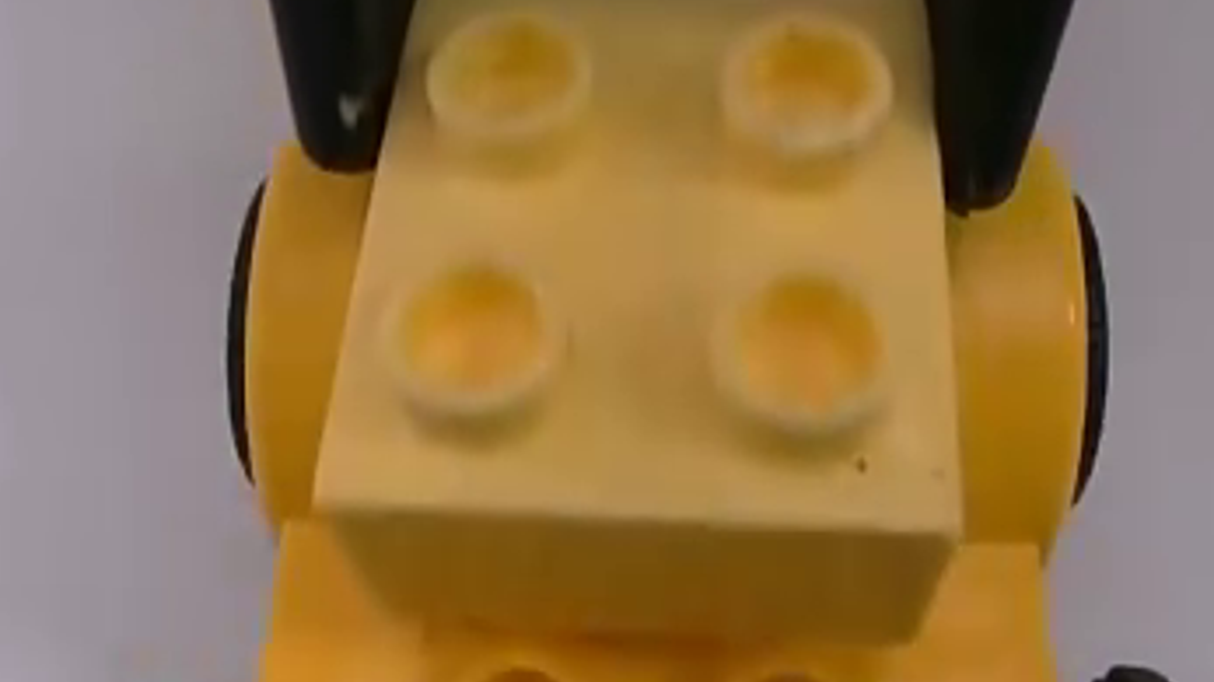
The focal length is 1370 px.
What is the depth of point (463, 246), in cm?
7.8
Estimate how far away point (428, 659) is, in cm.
8.7
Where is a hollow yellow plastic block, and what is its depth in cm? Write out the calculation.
Pixel: (627, 505)
Edges: (356, 286), (950, 310)
Span in pixels = sqrt((950 - 356)**2 + (310 - 286)**2) = 594 px
True span ~ 3.4 cm
Distance = focal length * true span / span in pixels = 1370 * 3.4 / 594 = 7.8 cm
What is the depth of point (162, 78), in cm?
14.0
